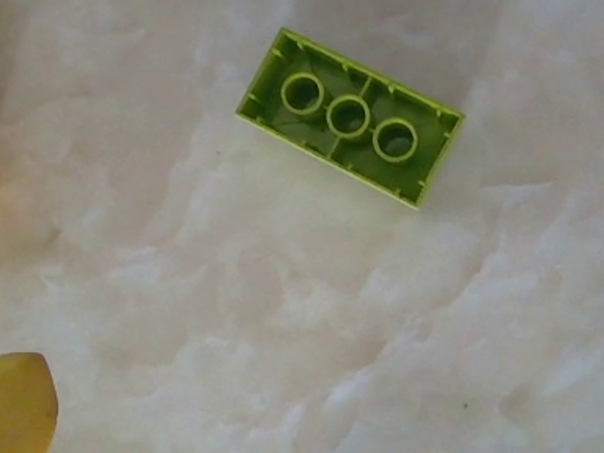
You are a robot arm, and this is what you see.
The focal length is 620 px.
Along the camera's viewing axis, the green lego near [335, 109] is 19.0cm out.
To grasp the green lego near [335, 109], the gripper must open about 3.1cm.
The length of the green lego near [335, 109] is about 6.2cm.
